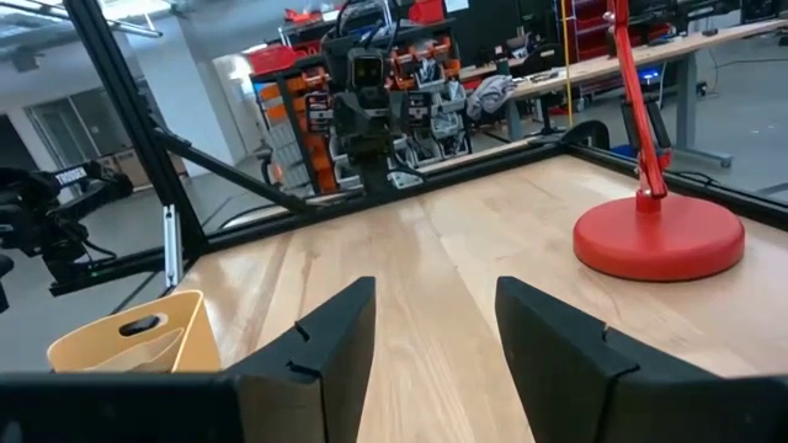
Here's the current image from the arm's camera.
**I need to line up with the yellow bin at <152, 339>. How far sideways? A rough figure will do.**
26 cm to the left to line up with the yellow bin at <152, 339>.

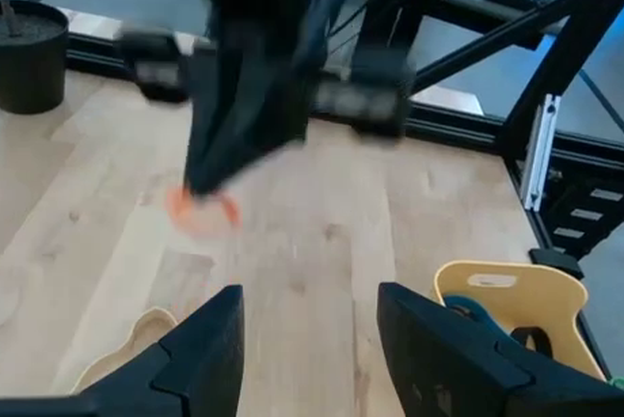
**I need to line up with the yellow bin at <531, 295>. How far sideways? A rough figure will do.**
22 cm to the right to line up with the yellow bin at <531, 295>.

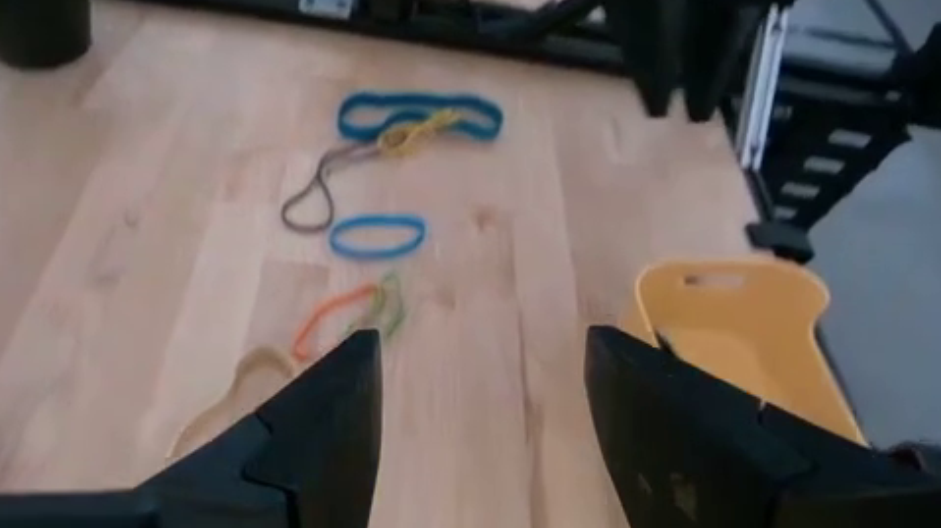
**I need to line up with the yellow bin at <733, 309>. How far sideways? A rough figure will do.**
21 cm to the right to line up with the yellow bin at <733, 309>.

